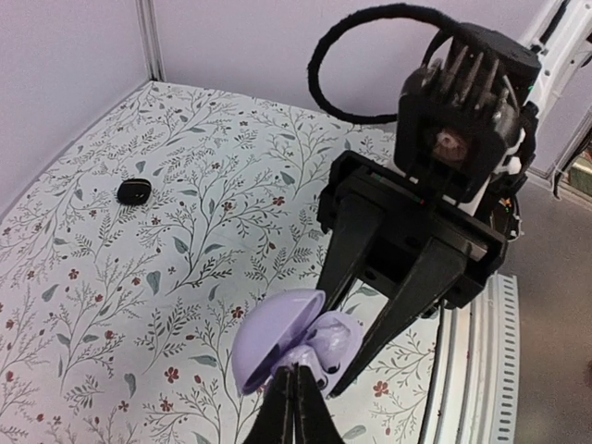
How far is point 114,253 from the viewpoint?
383 millimetres

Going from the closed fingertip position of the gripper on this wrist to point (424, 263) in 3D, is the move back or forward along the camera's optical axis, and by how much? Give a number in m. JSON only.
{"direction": "forward", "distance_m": 0.031}

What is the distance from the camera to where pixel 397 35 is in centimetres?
50.4

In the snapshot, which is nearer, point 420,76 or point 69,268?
point 420,76

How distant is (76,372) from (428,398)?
0.406 m

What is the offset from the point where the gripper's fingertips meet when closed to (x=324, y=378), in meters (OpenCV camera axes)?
(0.011, 0.006, 0.009)

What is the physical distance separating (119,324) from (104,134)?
0.406 metres

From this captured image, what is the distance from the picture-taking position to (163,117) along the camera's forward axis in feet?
1.920

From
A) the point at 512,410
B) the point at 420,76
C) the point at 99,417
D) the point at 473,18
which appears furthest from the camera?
the point at 473,18

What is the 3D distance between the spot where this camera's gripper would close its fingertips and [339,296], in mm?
49

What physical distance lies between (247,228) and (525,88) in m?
0.360

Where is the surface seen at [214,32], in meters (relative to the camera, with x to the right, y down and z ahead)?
(-0.179, -0.420, 0.618)

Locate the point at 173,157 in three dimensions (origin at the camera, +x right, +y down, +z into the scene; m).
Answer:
(-0.205, -0.103, 0.508)

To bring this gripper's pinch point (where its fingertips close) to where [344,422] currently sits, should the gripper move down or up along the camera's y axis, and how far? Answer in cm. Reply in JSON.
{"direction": "down", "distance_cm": 16.0}

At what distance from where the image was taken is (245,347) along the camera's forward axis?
101 mm

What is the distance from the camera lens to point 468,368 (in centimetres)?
31.5

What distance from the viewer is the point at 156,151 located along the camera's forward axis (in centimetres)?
51.6

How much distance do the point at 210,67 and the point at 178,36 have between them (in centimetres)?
11.6

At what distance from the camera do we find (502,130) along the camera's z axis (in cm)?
6.9

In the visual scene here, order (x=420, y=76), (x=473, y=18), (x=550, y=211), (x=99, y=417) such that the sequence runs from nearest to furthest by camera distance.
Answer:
(x=420, y=76) < (x=99, y=417) < (x=473, y=18) < (x=550, y=211)

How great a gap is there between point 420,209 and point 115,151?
0.552m

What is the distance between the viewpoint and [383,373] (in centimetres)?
31.4

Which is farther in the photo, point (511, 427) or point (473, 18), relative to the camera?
point (473, 18)

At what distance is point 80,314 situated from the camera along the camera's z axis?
32.2 centimetres

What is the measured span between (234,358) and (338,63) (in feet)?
2.021

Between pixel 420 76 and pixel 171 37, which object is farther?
pixel 171 37

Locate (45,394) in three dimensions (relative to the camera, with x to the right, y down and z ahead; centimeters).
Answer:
(-29.0, 20.7, 25.1)
